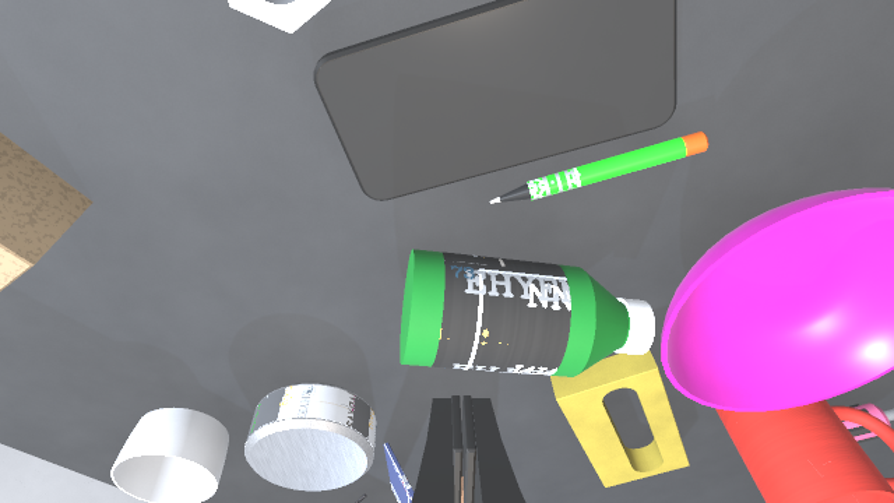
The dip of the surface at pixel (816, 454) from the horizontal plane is 90 deg.
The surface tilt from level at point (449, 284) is 67 deg.
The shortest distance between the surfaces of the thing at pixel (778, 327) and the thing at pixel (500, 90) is 6 cm.
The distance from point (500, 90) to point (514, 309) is 10 cm.
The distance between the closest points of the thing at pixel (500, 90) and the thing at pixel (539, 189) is 1 cm.
